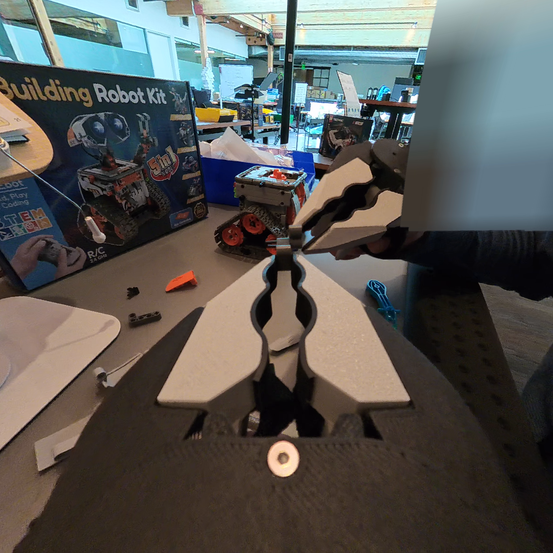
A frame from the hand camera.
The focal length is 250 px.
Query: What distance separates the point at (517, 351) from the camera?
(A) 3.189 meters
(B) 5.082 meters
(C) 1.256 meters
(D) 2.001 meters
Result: (C) 1.256 meters
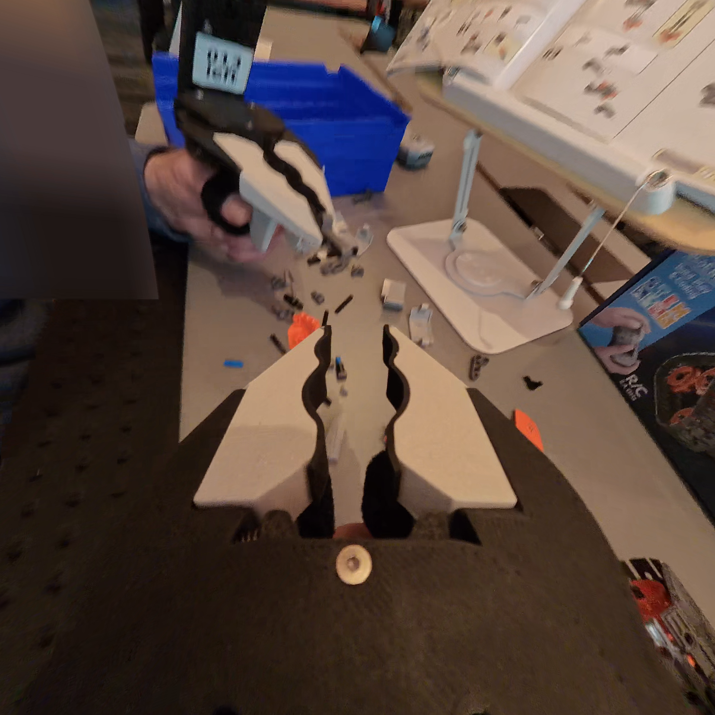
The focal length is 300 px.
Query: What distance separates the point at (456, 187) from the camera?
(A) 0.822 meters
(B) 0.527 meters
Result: (B) 0.527 meters
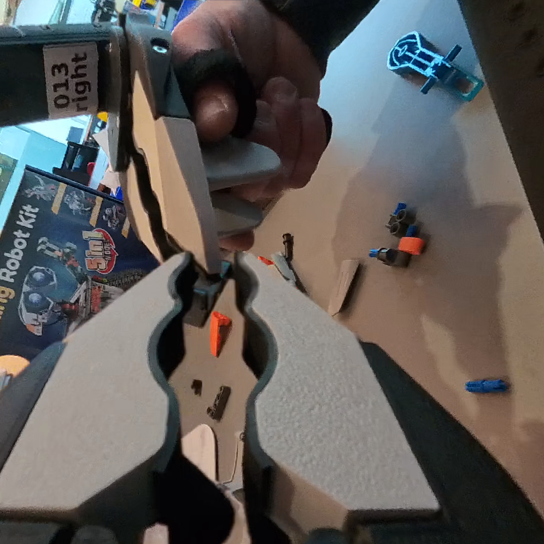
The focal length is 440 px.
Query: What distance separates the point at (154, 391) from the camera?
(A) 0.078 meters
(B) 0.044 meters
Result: (A) 0.078 meters
